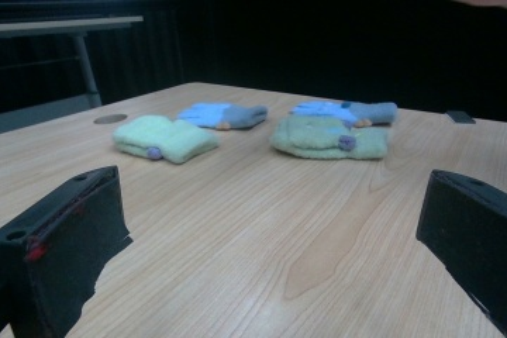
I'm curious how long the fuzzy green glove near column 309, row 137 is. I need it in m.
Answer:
0.115 meters
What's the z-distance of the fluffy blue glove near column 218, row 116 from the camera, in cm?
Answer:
41.1 centimeters
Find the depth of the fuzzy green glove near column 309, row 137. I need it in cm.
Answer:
30.0 centimeters
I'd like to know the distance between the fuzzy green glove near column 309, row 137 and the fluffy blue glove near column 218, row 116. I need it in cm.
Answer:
15.2 centimeters
